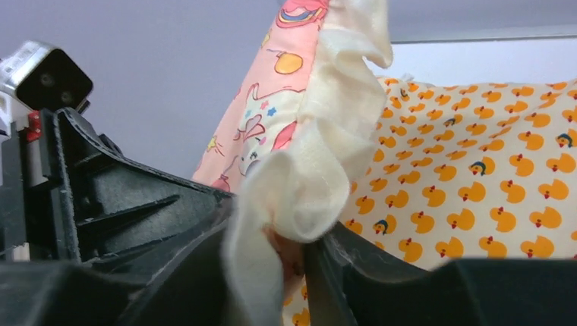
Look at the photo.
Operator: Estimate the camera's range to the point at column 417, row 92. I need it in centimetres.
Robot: 35 cm
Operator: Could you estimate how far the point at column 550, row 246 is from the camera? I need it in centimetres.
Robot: 20 cm
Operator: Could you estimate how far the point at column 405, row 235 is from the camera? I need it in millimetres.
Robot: 222 mm
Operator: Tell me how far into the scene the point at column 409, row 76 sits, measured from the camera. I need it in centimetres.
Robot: 53 cm
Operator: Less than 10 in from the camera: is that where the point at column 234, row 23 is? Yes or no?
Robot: no
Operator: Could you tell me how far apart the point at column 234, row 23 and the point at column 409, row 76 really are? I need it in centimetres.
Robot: 36 cm
